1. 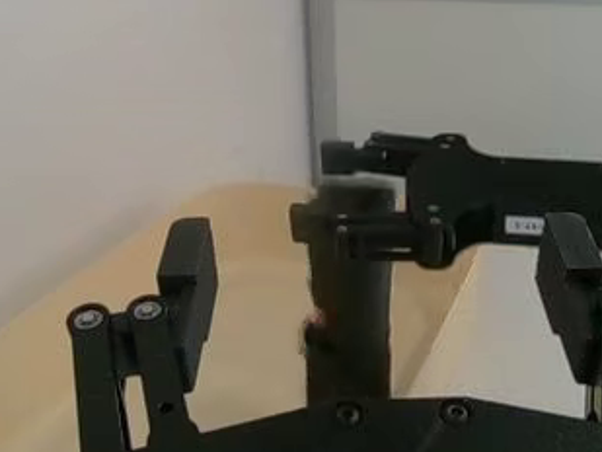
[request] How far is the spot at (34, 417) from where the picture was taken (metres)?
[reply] approximately 0.505m
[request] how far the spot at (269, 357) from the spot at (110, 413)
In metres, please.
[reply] approximately 0.439m
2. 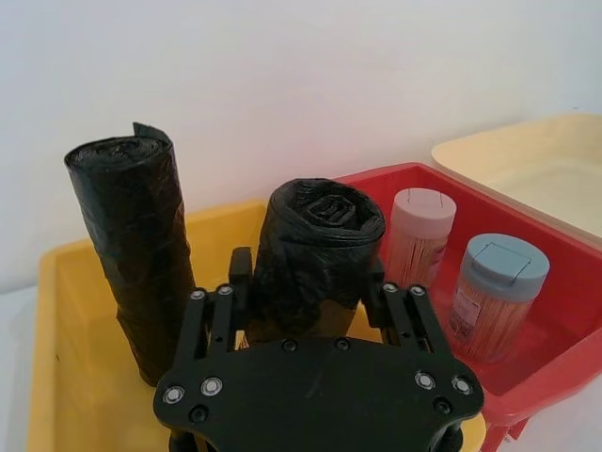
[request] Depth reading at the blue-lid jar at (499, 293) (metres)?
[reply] approximately 0.233m
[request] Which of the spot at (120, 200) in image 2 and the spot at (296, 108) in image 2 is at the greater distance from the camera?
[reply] the spot at (296, 108) in image 2
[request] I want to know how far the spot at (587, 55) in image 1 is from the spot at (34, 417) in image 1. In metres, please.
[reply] approximately 0.600m
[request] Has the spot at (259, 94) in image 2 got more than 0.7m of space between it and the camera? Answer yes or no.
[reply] no
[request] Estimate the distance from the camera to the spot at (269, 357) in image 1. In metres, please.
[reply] approximately 0.571m
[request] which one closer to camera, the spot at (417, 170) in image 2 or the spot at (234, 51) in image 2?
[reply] the spot at (234, 51) in image 2
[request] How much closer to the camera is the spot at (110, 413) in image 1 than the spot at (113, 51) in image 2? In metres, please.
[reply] 0.159m
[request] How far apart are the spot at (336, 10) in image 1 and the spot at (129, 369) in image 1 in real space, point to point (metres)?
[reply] approximately 0.759m
